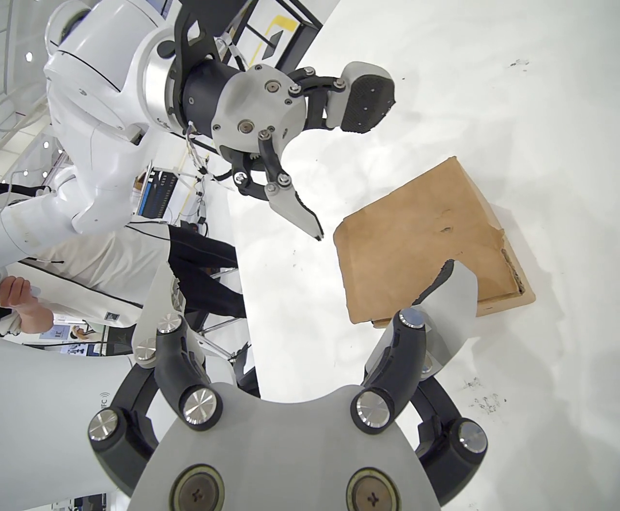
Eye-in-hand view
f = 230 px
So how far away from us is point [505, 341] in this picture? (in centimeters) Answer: 14.9 cm
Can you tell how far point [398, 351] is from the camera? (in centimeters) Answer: 7.2 cm
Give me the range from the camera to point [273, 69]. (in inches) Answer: 6.6 in
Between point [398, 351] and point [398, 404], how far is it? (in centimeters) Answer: 1.5 cm
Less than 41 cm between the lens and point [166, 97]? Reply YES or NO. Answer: YES
